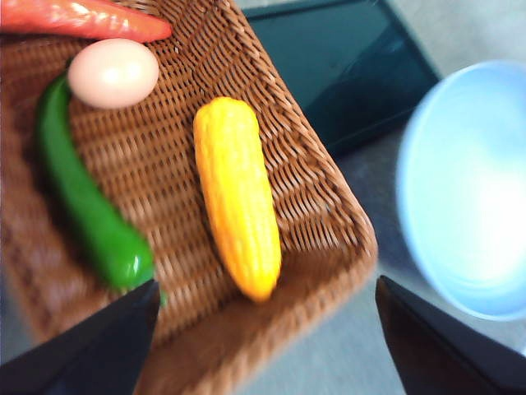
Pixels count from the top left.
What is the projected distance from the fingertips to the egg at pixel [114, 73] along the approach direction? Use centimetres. 15.6 cm.
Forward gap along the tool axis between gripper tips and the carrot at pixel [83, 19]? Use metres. The carrot at pixel [83, 19]: 0.173 m.
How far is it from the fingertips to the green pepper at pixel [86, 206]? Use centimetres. Distance is 14.0 cm.
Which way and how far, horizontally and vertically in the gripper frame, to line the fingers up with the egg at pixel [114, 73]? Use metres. You'd move 0.103 m left and 0.061 m up.
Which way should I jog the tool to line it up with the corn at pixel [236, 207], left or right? The corn at pixel [236, 207]? left.
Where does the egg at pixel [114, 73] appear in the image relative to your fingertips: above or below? In the image, the egg at pixel [114, 73] is above the fingertips.
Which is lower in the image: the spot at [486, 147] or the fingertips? In the image, the fingertips appear lower than the spot at [486, 147].
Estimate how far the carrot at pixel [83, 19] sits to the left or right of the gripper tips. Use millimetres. Approximately 126 mm left.
